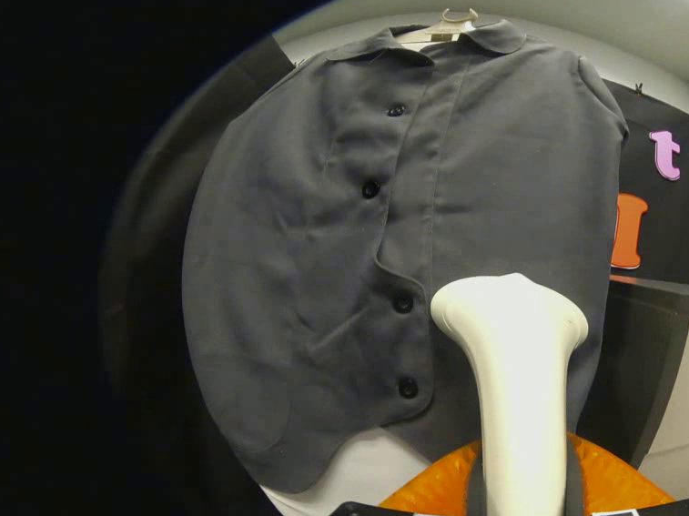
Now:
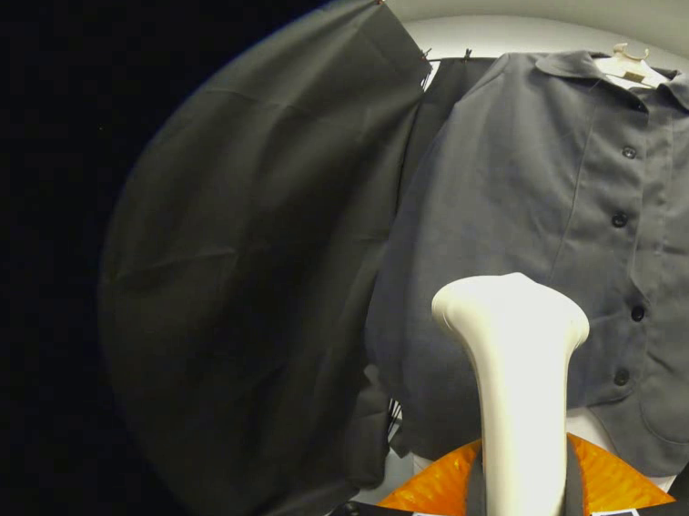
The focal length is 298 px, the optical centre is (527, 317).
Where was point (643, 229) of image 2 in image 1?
[402, 192]
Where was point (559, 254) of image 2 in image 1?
[302, 249]
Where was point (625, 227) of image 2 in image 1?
[377, 196]
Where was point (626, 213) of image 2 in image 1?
[377, 178]
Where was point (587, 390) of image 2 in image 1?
[369, 408]
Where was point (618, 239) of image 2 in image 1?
[369, 213]
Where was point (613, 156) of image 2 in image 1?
[371, 119]
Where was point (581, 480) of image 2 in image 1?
on the gripper
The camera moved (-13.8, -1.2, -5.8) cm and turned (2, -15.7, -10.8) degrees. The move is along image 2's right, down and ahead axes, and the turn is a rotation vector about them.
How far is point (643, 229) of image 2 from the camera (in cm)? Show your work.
Match in image 1: (402, 192)
Lens distortion: too large to triangulate
Depth by eye ~ 28.1 cm
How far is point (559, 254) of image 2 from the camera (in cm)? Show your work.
Match in image 1: (302, 249)
Lens distortion: too large to triangulate
Depth by eye ~ 28.2 cm
